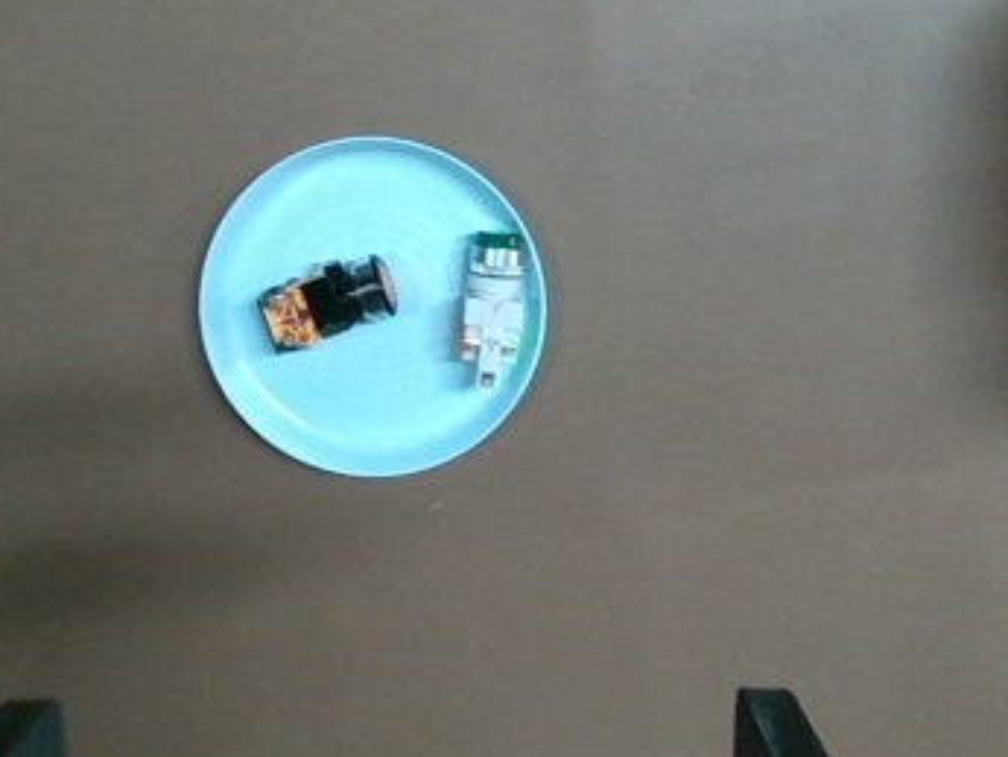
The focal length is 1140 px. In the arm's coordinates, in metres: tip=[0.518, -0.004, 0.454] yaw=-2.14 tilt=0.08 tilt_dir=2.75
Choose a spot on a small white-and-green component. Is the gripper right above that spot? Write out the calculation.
Small white-and-green component: at (489, 308)
Going straight down, the gripper lands at: (450, 266)
Gap right in the image ≈ 0.020 m
Gap up in the image ≈ -0.018 m
Image right, in the arm's axes = (cos(yaw), sin(yaw)) = (cos(-2.14), sin(-2.14)) = (-0.539, -0.842)
Image up, in the arm's axes = (-sin(yaw), cos(yaw)) = (0.842, -0.539)
Move = gap right × image right + gap up × image up = 0.020 × (-0.539, -0.842) + (-0.018) × (0.842, -0.539) = (-0.026, -0.007) m
Goal = tip + move = (0.518, -0.004) + (-0.026, -0.007) = (0.492, -0.011) m
Distance to move = √((-0.026)² + (-0.007)²) = 0.027 m
Lined up (within 0.02 m)? 0.027 ≥ 0.02, so no
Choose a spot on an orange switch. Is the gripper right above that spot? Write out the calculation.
Orange switch: at (328, 302)
Going straight down, the gripper lands at: (450, 266)
Gap right in the image ≈ -0.064 m
Gap up in the image ≈ -0.014 m
Image right, in the arm's axes = (cos(yaw), sin(yaw)) = (cos(-2.14), sin(-2.14)) = (-0.539, -0.842)
Image up, in the arm's axes = (-sin(yaw), cos(yaw)) = (0.842, -0.539)
Move = gap right × image right + gap up × image up = -0.064 × (-0.539, -0.842) + (-0.014) × (0.842, -0.539) = (0.023, 0.061) m
Goal = tip + move = (0.518, -0.004) + (0.023, 0.061) = (0.541, 0.057) m
Distance to move = √(0.023² + 0.061²) = 0.065 m
Lined up (within 0.02 m)? 0.065 ≥ 0.02, so no
